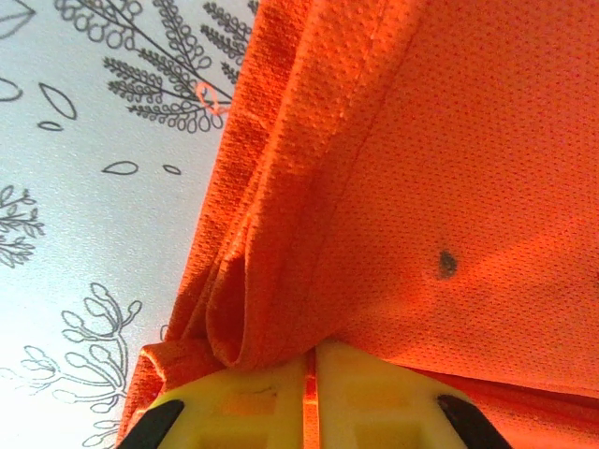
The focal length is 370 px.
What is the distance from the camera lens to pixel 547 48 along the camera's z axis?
2.81 inches

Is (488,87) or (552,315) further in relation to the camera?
(552,315)

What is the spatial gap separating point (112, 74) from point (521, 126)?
3.19 inches

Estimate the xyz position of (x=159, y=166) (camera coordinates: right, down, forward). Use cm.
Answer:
(-2.7, -1.1, 6.9)

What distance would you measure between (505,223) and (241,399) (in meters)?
0.07

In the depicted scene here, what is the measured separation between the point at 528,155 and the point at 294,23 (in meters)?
0.06

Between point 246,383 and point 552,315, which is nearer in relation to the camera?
point 246,383

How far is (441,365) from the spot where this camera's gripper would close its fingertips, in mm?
35

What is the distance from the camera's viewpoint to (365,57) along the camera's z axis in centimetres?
6.4

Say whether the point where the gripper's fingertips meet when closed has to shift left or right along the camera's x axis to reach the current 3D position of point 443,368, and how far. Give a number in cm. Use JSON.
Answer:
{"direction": "right", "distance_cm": 3.6}

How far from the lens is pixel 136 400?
8.5cm

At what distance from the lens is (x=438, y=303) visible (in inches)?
3.50

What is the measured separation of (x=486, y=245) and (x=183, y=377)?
75 millimetres

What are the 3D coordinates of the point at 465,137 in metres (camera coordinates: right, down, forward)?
(0.034, -0.018, 0.076)

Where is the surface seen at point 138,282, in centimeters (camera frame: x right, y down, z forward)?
(-3.5, 1.2, 7.7)

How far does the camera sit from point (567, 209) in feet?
0.28

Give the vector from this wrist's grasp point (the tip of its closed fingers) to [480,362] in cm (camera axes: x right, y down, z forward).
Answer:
(4.7, 0.3, 0.5)

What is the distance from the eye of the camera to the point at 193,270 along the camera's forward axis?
0.250 ft

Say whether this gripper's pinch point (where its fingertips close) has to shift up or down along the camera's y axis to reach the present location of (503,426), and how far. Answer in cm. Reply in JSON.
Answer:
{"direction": "down", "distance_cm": 2.8}

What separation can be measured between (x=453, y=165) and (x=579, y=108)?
0.097ft

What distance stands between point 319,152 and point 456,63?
3.2 cm

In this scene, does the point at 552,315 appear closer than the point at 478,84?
No

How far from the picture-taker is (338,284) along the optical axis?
0.269 ft

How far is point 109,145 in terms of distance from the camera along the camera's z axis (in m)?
0.07

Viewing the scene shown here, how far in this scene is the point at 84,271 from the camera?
74 mm
